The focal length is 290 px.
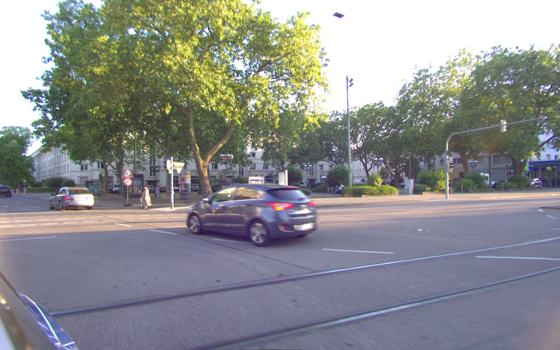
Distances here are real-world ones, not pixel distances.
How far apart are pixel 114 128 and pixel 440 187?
119 feet

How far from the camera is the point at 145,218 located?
14.4m

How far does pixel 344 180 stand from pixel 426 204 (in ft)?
41.2

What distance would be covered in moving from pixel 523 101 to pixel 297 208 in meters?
41.0

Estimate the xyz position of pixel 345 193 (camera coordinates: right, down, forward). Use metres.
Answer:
(6.95, 1.87, 29.08)

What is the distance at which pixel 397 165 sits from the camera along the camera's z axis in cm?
6453

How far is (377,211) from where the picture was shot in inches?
670

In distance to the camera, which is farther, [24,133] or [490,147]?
[24,133]

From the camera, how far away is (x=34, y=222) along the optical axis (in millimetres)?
13049

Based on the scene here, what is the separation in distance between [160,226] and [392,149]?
2184 inches

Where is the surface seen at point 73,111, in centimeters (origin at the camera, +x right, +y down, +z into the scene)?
(-1814, -543, 2607)

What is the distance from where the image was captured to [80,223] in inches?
473

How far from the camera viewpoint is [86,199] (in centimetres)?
1795

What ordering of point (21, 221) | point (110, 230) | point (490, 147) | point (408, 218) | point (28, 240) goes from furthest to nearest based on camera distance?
1. point (490, 147)
2. point (21, 221)
3. point (408, 218)
4. point (110, 230)
5. point (28, 240)

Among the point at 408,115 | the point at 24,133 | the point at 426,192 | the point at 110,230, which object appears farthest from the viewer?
the point at 24,133

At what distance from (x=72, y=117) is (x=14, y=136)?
68.5 metres

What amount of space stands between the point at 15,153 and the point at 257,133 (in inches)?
2940

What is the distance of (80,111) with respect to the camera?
26517mm

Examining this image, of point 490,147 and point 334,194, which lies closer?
point 334,194

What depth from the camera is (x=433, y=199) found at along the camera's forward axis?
26.4 metres

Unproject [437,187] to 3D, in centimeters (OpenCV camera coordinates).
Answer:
(1743, 146, 3124)

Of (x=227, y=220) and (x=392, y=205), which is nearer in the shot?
(x=227, y=220)

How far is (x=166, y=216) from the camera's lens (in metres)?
15.8
